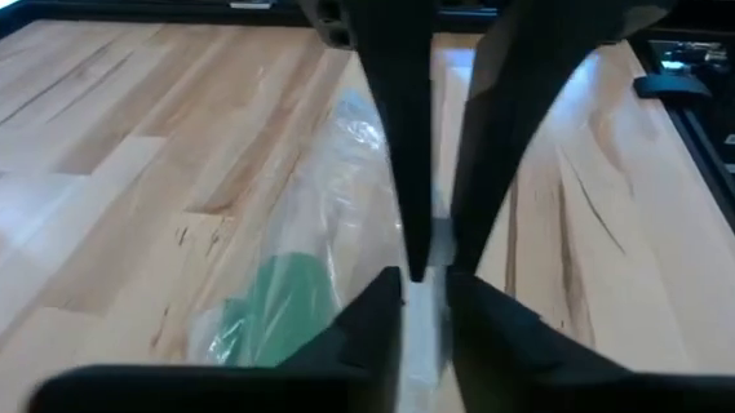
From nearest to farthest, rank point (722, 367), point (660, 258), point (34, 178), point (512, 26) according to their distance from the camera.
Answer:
point (512, 26)
point (722, 367)
point (660, 258)
point (34, 178)

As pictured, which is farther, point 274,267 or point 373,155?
point 373,155

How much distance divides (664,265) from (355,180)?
204mm

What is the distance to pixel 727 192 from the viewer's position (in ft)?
0.929

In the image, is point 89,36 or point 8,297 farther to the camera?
point 89,36

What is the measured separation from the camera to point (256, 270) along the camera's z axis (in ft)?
0.838

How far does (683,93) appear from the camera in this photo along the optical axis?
0.364m

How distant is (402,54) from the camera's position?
3.95 inches

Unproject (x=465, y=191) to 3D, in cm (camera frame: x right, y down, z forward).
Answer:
(2.7, -0.4, 11.6)

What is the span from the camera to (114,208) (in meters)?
0.299

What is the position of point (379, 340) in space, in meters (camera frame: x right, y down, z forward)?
(0.002, 0.021, 0.066)

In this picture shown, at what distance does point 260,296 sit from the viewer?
0.790 ft

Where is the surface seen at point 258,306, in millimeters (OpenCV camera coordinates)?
(-61, 57, 236)

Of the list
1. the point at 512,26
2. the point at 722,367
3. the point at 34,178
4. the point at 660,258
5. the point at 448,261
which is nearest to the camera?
the point at 512,26

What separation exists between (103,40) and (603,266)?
573 millimetres

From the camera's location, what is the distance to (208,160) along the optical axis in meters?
0.332

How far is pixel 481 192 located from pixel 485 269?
0.474ft

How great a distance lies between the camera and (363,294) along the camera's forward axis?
0.280 ft

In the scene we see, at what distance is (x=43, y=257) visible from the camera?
270mm

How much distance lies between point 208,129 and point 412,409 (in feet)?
0.925

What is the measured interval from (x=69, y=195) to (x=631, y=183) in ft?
1.346

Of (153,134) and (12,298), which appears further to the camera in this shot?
(153,134)

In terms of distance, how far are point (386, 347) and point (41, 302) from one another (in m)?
0.265
